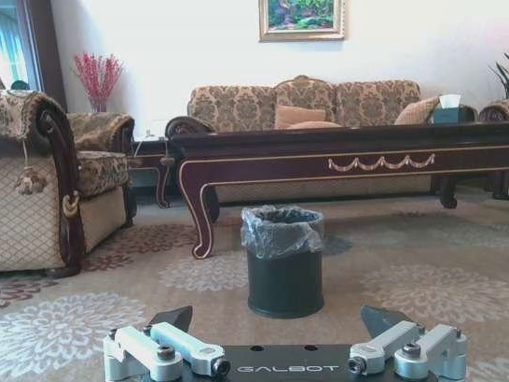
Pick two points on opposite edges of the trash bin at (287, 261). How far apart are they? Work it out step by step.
Physical size ≈ 20.0 cm
Edges: (248, 261), (321, 261)
Size in the image = 321 − 248 = 73 px
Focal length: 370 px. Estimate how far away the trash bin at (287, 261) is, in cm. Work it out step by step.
Distance from the camera = focal length × physical size ÷ size in the image = 370 × 20.0 ÷ 73 = 101.4 cm
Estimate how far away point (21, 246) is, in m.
1.33
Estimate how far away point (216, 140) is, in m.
1.42
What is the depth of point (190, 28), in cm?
333.0
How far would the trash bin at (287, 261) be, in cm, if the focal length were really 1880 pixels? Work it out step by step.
Distance from the camera = focal length × physical size ÷ size in the image = 1880 × 20.0 ÷ 73 = 515.1 cm
